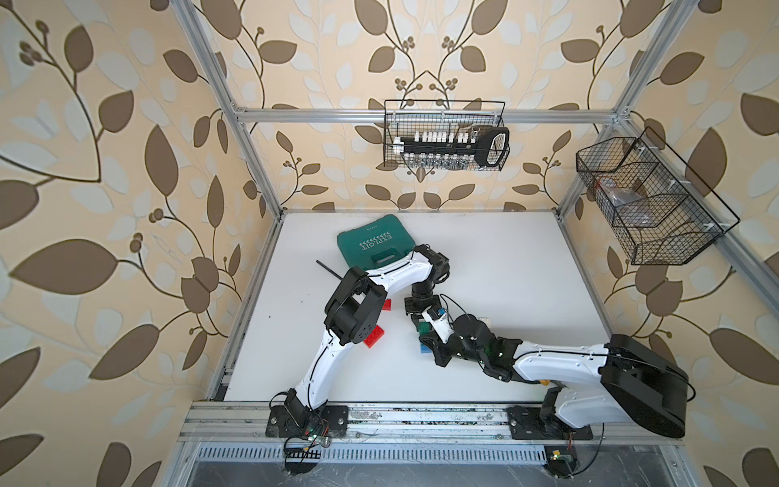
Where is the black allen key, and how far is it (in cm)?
(338, 276), 103.5 cm
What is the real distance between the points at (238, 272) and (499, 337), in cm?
83.5
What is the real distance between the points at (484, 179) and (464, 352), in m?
0.686
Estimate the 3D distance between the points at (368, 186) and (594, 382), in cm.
92.9
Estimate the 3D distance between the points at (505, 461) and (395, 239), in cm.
70.4
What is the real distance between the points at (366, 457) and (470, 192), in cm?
93.3
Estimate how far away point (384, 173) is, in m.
1.108
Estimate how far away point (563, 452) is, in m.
0.720
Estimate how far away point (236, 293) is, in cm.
99.7
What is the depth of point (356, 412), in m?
0.772
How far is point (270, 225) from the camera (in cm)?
125.1
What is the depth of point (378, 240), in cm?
107.2
